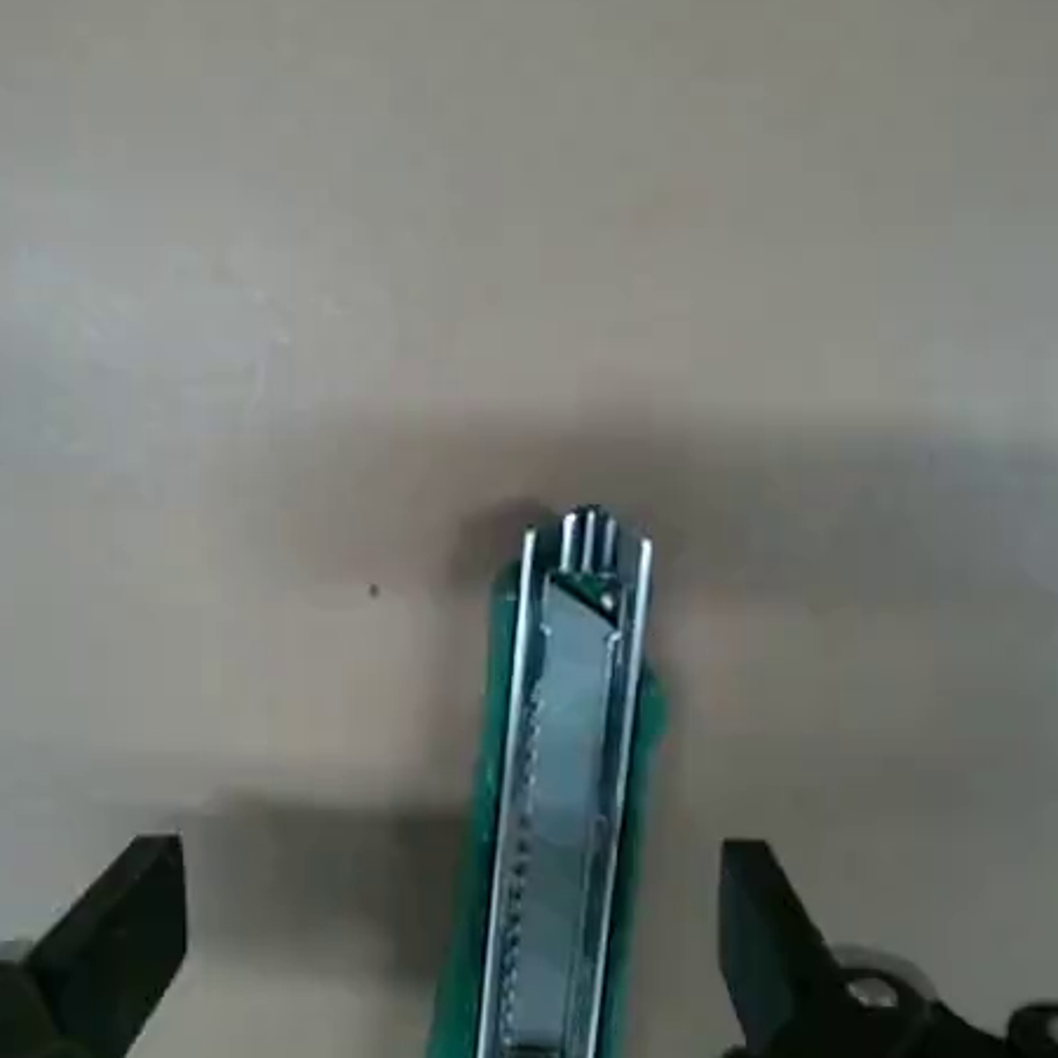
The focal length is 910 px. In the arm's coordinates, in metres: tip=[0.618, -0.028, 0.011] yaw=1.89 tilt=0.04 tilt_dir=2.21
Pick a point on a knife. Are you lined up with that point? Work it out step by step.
Knife: pixel (561, 831)
Spot straight below the gripper: (457, 854)
Gap right in the image ≈ 0.018 m
Gap up in the image ≈ 0.006 m
Image right, in the arm's axes = (cos(yaw), sin(yaw)) = (cos(1.89), sin(1.89)) = (-0.314, 0.949)
Image up, in the arm's axes = (-sin(yaw), cos(yaw)) = (-0.949, -0.314)
Move = gap right × image right + gap up × image up = 0.018 × (-0.314, 0.949) + 0.006 × (-0.949, -0.314) = (-0.011, 0.015) m
Target = tip + move = (0.618, -0.028) + (-0.011, 0.015) = (0.607, -0.013) m
Distance to move = √((-0.011)² + 0.015²) = 0.019 m
Lined up (within 0.02 m)? 0.019 < 0.02, so yes
